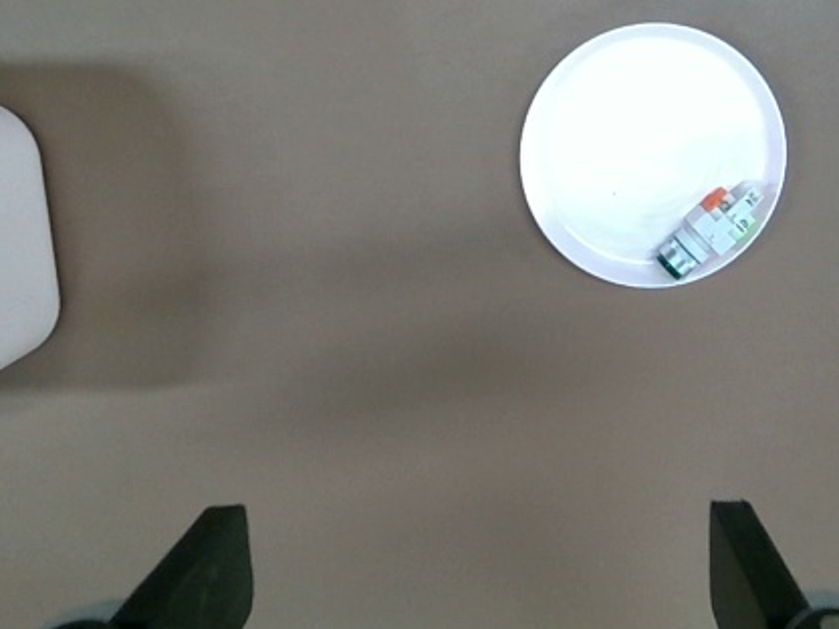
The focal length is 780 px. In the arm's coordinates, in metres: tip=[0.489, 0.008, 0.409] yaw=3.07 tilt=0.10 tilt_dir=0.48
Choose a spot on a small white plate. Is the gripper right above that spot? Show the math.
Small white plate: at (654, 117)
Going straight down, the gripper lands at: (559, 218)
Offset right in the picture: about 0.067 m
Offset up in the picture: about 0.071 m
Picture right, in the arm's axes = (cos(yaw), sin(yaw)) = (cos(3.07), sin(3.07)) = (-0.997, 0.072)
Picture up, in the arm's axes = (-sin(yaw), cos(yaw)) = (-0.072, -0.997)
Move = offset right * picture right + offset up * picture up = 0.067 * (-0.997, 0.072) + 0.071 * (-0.072, -0.997) = (-0.072, -0.066) m
Target = tip + move = (0.489, 0.008) + (-0.072, -0.066) = (0.417, -0.058) m
Length of the move = sqrt((-0.072)^2 + (-0.066)^2) = 0.098 m
Lined up (within 0.02 m)? 0.098 >= 0.02, so no
